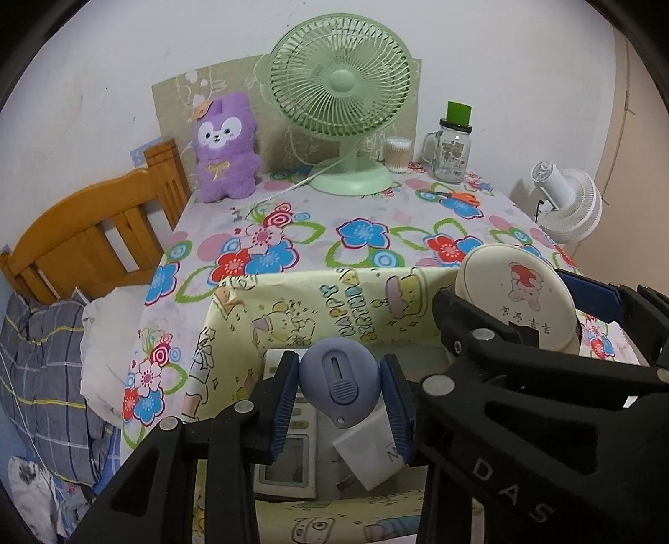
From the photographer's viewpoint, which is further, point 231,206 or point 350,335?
point 231,206

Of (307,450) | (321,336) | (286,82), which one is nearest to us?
(307,450)

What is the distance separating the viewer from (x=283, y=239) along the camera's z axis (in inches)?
13.68

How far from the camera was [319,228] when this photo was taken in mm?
366

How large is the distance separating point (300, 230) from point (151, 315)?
0.789ft

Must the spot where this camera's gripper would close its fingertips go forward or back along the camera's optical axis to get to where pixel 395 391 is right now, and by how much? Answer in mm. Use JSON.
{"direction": "back", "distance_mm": 45}

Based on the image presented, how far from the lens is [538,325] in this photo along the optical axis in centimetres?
9.1

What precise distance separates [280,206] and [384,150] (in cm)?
28.2

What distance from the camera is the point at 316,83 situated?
26.0 cm

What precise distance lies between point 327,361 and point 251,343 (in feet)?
0.309

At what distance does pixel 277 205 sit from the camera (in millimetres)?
422

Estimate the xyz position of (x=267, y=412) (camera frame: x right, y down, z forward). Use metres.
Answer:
(-0.022, 0.038, 0.074)

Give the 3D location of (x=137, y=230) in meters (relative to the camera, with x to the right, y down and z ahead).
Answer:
(-0.501, -0.156, 0.489)

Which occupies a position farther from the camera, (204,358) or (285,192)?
(285,192)

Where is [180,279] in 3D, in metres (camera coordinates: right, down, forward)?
(-0.212, -0.018, 0.303)

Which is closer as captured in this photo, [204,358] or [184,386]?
[204,358]

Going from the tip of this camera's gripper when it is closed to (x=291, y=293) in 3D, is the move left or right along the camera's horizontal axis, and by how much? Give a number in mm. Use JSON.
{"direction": "left", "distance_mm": 30}

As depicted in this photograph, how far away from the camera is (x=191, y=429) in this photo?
0.213ft

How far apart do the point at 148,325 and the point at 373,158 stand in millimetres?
575

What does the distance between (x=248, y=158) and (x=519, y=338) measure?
491mm

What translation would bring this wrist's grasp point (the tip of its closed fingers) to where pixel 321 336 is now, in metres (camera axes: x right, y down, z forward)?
(-0.012, 0.000, 0.071)

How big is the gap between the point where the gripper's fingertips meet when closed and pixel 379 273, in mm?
65

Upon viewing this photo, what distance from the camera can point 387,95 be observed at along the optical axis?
0.921 feet

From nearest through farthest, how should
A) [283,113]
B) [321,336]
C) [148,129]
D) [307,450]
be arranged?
[307,450]
[321,336]
[283,113]
[148,129]

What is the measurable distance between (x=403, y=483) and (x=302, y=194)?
1.487 ft

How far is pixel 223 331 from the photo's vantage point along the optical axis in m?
0.151

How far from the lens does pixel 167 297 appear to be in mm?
282
